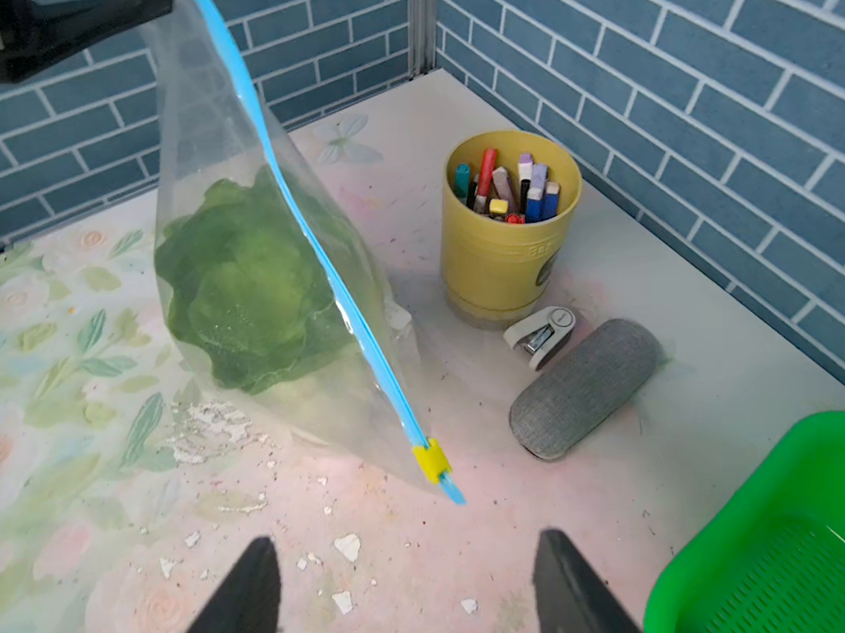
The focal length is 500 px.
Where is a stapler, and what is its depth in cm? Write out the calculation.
Pixel: (539, 333)
Edge pixels: (519, 352), (567, 307)
Span in the image = sqrt((567 - 519)^2 + (352 - 307)^2) = 66 px
Real span ≈ 6.4 cm
Depth = focal length * real span / span in the image = 500 * 6.4 / 66 = 48.5 cm
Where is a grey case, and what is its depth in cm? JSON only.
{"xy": [585, 388], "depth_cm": 44.2}
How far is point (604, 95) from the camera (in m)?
0.58
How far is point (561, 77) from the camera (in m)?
0.62
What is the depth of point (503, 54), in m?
0.69
